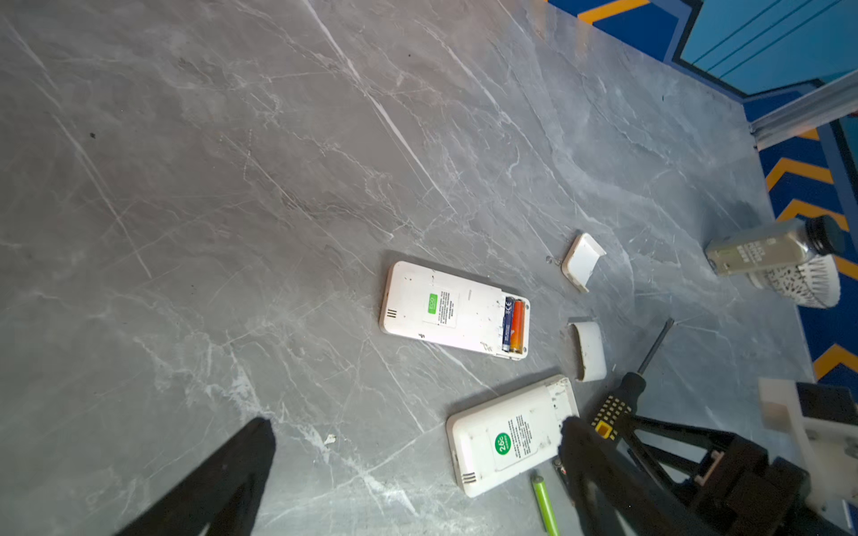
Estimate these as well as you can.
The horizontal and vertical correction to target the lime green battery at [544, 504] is 0.108 m right and 0.196 m down.
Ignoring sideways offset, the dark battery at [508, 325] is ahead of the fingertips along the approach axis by 0.155 m.
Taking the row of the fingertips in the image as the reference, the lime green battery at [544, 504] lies below it.
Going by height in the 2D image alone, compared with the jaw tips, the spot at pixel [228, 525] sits lower.
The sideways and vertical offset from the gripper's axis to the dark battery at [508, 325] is 0.083 m right and 0.080 m down.
